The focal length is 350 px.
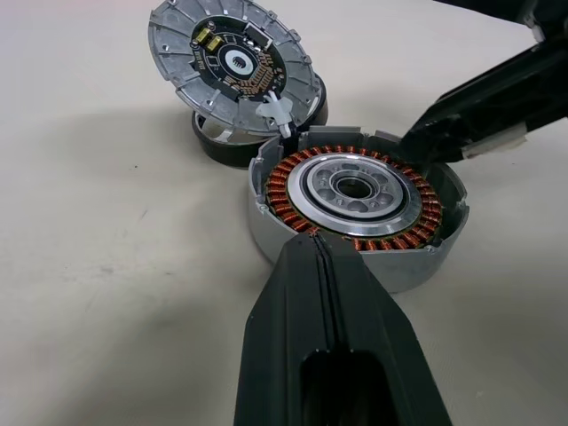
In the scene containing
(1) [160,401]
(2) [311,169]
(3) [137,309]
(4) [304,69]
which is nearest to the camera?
(1) [160,401]

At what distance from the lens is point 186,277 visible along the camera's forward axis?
135 mm

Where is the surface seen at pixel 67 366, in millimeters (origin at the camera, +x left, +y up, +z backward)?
(69, -47, -108)

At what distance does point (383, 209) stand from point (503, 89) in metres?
0.06

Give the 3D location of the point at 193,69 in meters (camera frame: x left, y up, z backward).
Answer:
(0.042, 0.066, -0.157)

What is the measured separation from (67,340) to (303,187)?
0.337ft

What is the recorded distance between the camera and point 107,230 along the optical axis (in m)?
0.15

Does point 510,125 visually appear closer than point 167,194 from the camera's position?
Yes

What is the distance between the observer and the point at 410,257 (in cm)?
12.4

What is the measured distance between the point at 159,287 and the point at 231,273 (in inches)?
1.08

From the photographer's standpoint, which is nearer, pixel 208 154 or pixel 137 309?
pixel 137 309

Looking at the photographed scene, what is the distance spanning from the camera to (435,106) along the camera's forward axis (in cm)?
14.3

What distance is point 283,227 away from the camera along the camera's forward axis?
0.420 ft

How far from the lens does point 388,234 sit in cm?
13.4

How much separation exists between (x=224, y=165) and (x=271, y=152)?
3.5cm

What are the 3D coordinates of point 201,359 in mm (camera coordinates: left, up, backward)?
(27, -46, -111)

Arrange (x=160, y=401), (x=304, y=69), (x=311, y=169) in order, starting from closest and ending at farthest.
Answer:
1. (x=160, y=401)
2. (x=311, y=169)
3. (x=304, y=69)

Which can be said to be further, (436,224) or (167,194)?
(167,194)

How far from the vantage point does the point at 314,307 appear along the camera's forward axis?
0.06m

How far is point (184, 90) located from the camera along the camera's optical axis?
0.489 ft

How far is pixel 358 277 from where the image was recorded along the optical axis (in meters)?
0.07

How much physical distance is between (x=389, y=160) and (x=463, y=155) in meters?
0.04

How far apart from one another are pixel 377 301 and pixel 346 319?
0.035 feet
